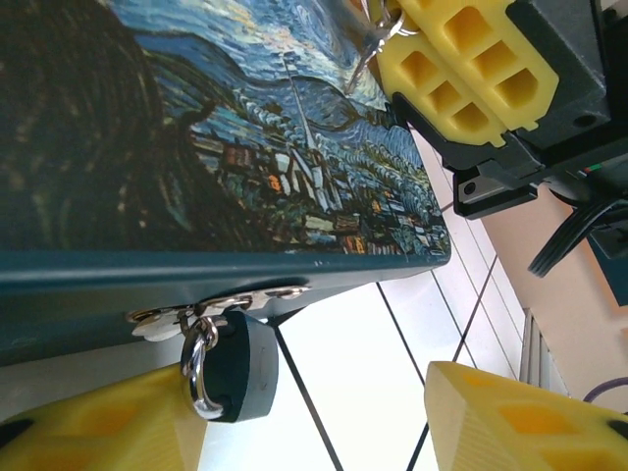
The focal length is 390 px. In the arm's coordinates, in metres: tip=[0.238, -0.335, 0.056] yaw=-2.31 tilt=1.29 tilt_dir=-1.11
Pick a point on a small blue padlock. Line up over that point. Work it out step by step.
Small blue padlock: pixel (234, 378)
Where the gripper would land: (281, 388)
Offset right in the image ~ -0.016 m
Offset up in the image ~ -0.001 m
Image right, in the arm's axes = (cos(yaw), sin(yaw)) = (cos(-2.31), sin(-2.31)) = (-0.674, -0.739)
Image up, in the arm's axes = (-sin(yaw), cos(yaw)) = (0.739, -0.674)
Move = offset right * image right + offset up * image up = -0.016 * (-0.674, -0.739) + (-0.001) * (0.739, -0.674) = (0.010, 0.012) m
Target = tip + move = (0.238, -0.335) + (0.010, 0.012) = (0.248, -0.323) m
Distance to move = sqrt(0.010**2 + 0.012**2) = 0.016 m
Lined up before the move (within 0.02 m)? 0.016 < 0.02, so yes
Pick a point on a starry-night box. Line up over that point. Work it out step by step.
Starry-night box: pixel (196, 147)
Where the gripper would land: (281, 388)
Offset right in the image ~ -0.059 m
Offset up in the image ~ 0.011 m
Image right, in the arm's axes = (cos(yaw), sin(yaw)) = (cos(-2.31), sin(-2.31)) = (-0.674, -0.739)
Image up, in the arm's axes = (-sin(yaw), cos(yaw)) = (0.739, -0.674)
Move = offset right * image right + offset up * image up = -0.059 * (-0.674, -0.739) + 0.011 * (0.739, -0.674) = (0.048, 0.036) m
Target = tip + move = (0.238, -0.335) + (0.048, 0.036) = (0.286, -0.299) m
Distance to move = sqrt(0.048**2 + 0.036**2) = 0.060 m
Lined up before the move (within 0.02 m)? 0.060 >= 0.02, so no
